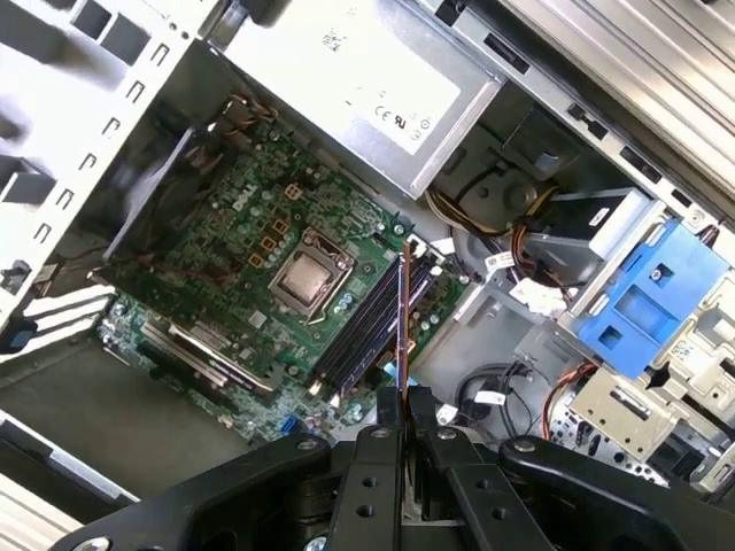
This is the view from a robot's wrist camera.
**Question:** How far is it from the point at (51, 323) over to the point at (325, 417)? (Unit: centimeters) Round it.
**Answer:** 23 centimeters

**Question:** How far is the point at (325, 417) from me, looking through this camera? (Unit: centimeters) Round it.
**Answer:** 42 centimeters

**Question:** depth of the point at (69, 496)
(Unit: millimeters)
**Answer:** 255 millimeters

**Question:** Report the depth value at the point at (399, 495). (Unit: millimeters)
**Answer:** 89 millimeters

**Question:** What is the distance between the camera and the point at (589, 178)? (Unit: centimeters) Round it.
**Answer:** 29 centimeters

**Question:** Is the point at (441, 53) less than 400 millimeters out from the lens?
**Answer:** Yes

